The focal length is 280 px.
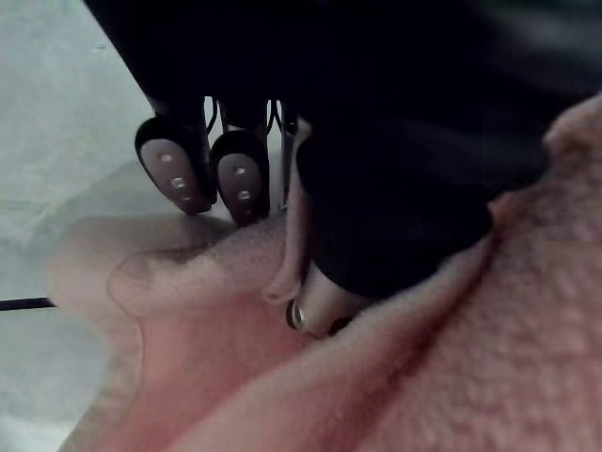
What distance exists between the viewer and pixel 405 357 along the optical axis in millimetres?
80

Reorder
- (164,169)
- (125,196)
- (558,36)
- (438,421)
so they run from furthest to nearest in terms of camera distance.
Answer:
1. (125,196)
2. (164,169)
3. (438,421)
4. (558,36)

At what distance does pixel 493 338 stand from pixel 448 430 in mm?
24

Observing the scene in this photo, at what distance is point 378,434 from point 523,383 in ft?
0.138

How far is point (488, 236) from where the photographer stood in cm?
6.8

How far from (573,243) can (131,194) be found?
0.158 m

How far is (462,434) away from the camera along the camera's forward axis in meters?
0.064

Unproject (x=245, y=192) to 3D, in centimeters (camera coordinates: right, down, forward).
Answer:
(-2.1, -1.4, 9.5)

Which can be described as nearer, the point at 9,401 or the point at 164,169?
the point at 164,169

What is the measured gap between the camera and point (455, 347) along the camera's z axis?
71mm

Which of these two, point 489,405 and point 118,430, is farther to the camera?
point 118,430

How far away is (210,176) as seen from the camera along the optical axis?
9.7 centimetres

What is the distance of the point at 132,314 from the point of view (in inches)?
5.15

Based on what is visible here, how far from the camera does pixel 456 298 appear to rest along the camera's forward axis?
7.2cm

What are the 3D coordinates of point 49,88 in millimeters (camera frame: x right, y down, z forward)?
(-136, -76, 148)

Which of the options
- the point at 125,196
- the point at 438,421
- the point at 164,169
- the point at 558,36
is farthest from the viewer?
the point at 125,196

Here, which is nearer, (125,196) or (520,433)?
(520,433)

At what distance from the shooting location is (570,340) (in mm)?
55

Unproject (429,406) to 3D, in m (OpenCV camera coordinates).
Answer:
(0.031, 0.043, 0.071)

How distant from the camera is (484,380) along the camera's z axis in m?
0.063

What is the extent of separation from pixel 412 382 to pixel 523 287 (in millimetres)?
37
